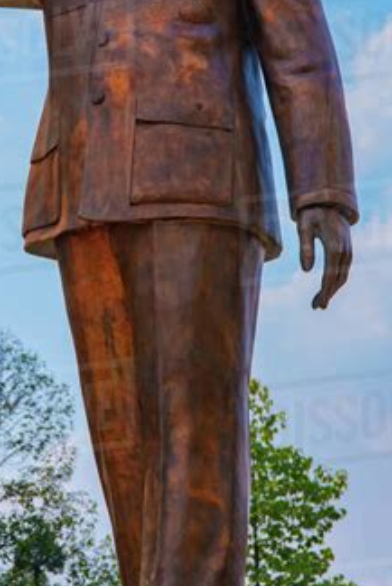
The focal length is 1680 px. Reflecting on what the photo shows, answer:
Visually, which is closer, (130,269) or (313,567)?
(130,269)

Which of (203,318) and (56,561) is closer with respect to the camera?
(203,318)

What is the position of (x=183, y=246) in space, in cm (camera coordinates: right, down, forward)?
(-3, -13, 450)

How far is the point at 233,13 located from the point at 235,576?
1.59 meters

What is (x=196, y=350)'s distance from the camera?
14.6ft

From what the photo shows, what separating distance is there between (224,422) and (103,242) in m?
0.61

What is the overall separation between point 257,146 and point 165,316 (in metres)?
0.59

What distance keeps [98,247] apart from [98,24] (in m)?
0.66

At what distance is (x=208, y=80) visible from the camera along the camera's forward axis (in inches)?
183

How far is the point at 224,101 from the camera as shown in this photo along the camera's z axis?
4645 millimetres

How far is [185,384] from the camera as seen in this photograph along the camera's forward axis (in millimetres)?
4418

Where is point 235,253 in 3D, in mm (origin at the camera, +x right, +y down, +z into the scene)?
(108, -108, 4567)

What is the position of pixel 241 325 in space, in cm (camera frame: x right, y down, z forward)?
(12, 9, 454)

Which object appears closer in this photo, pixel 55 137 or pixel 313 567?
pixel 55 137

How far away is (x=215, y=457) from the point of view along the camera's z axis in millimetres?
4395

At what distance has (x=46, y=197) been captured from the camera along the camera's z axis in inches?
188

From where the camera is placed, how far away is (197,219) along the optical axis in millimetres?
4517

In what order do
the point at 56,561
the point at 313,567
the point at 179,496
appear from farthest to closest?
the point at 56,561 → the point at 313,567 → the point at 179,496

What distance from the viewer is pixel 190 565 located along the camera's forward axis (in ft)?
14.1

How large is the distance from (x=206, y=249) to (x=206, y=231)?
5 cm

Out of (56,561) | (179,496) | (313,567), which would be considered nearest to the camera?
(179,496)

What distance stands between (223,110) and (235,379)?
2.44ft

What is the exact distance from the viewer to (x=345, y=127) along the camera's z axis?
4.66 meters
